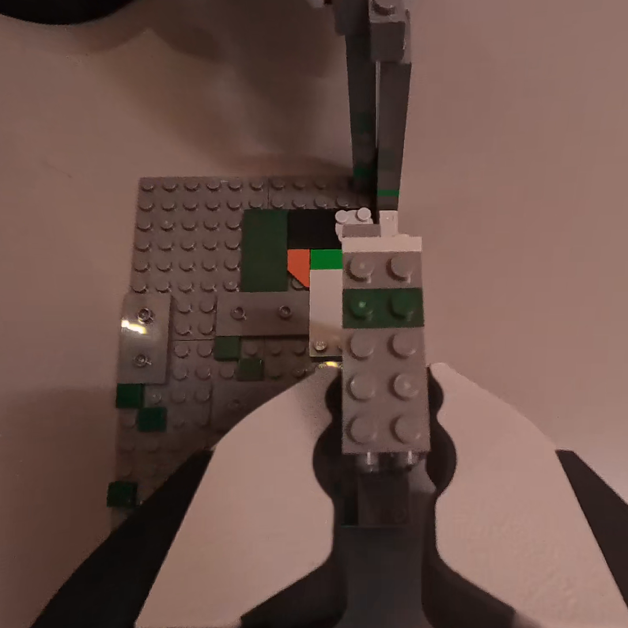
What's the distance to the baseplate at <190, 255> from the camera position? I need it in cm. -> 18.8 cm
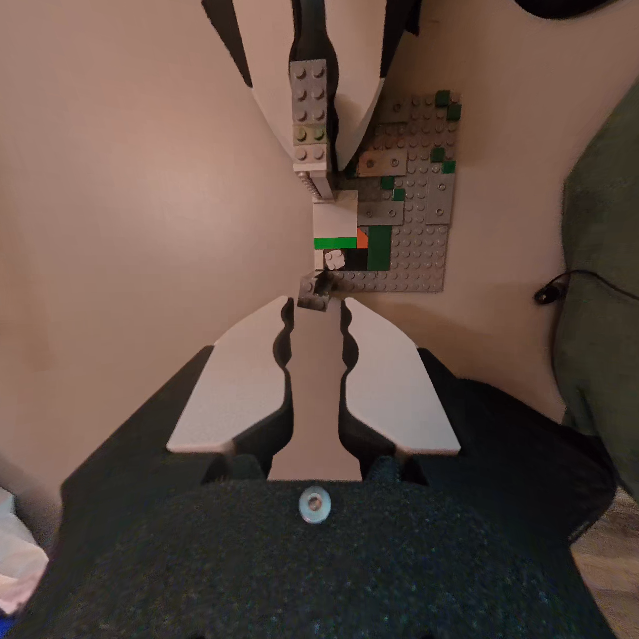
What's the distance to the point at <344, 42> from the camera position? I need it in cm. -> 12.6 cm
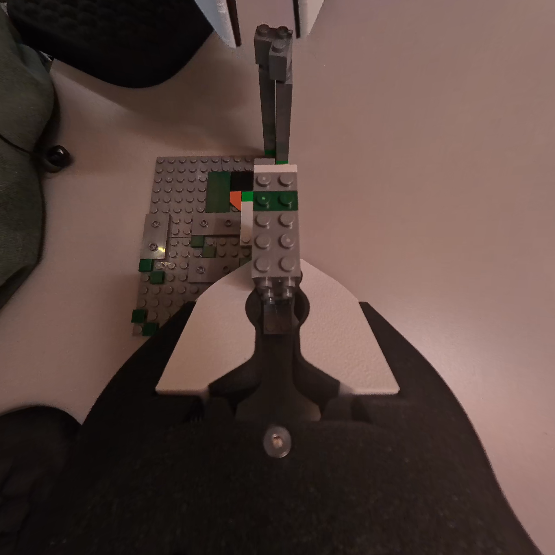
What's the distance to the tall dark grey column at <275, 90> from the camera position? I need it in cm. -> 11.8 cm
